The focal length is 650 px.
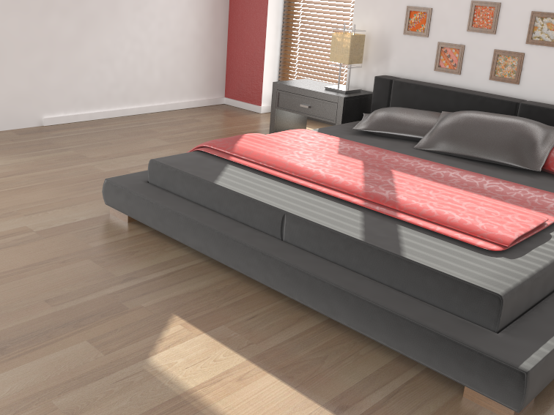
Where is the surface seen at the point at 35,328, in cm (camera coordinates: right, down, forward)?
(-84, 42, 224)

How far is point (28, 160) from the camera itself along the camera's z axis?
4.06 metres

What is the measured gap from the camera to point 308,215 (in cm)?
261

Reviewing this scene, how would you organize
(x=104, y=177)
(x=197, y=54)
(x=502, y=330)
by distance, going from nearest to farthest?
(x=502, y=330) → (x=104, y=177) → (x=197, y=54)

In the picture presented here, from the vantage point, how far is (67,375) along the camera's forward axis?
6.60ft

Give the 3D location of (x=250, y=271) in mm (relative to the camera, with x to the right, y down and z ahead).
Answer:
(-108, 258, 2616)

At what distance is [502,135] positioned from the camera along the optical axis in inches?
140

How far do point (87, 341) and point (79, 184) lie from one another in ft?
5.57

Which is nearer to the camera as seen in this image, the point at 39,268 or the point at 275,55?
the point at 39,268

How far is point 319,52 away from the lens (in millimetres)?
5595

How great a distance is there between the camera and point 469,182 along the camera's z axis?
3107 mm

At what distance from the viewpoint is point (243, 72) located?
600 centimetres

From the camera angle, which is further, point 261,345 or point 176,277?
point 176,277

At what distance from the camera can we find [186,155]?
3309mm

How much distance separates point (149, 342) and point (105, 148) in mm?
2498

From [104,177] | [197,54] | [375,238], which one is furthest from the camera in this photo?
[197,54]

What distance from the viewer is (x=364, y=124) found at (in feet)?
13.3

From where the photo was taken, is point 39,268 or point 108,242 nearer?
point 39,268

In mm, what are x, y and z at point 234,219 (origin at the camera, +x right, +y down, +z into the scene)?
(-189, 54, 2858)

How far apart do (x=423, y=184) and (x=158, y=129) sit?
2.72 metres

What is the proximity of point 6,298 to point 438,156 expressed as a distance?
237 cm

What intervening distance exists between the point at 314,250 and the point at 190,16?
3.73 meters

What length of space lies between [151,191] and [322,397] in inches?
58.4
